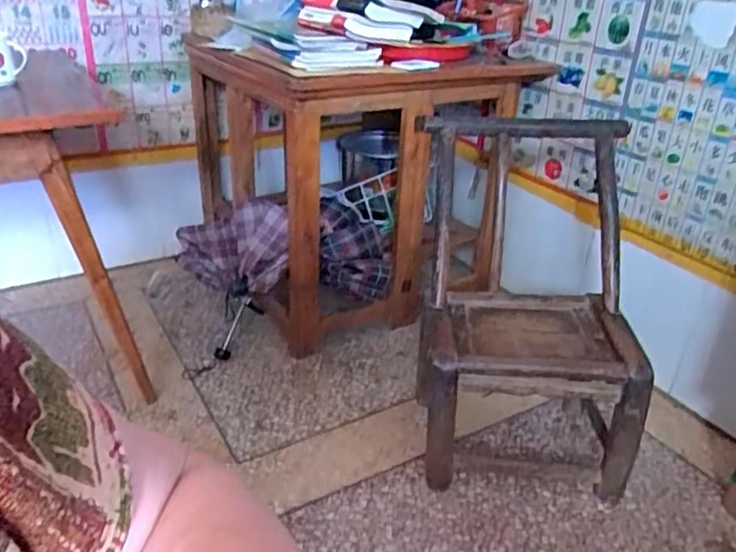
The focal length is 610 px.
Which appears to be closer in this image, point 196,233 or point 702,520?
point 702,520

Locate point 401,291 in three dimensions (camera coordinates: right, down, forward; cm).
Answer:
(8.5, 4.1, 158.0)

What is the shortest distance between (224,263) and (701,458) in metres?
1.137

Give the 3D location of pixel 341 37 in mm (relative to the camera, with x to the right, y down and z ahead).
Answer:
(-53, -486, 1250)

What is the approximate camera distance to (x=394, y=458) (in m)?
1.235

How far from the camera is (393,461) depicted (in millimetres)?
1230

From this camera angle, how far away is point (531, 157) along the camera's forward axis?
1.620 meters

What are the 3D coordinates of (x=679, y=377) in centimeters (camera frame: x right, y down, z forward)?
(69.4, 22.7, 136.9)

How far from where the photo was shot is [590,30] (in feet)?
4.327

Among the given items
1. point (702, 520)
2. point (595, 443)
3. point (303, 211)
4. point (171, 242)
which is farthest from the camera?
point (171, 242)

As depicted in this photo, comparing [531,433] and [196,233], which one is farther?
[196,233]

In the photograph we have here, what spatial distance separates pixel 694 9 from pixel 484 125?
425mm

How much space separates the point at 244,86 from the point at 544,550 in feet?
3.689

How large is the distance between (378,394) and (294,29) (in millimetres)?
876

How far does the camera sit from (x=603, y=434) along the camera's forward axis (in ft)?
3.780

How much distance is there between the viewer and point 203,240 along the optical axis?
1.496 metres

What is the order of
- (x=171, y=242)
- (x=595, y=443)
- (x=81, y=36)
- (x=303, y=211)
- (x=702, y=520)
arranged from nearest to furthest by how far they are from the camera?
(x=702, y=520) < (x=595, y=443) < (x=303, y=211) < (x=81, y=36) < (x=171, y=242)

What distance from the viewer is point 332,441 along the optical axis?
4.233ft

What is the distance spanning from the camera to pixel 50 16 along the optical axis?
1.581 meters

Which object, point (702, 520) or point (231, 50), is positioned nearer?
point (702, 520)

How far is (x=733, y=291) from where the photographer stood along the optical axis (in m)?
1.243

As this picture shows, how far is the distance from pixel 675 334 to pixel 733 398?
172 millimetres

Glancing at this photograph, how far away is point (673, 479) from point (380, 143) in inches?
47.42
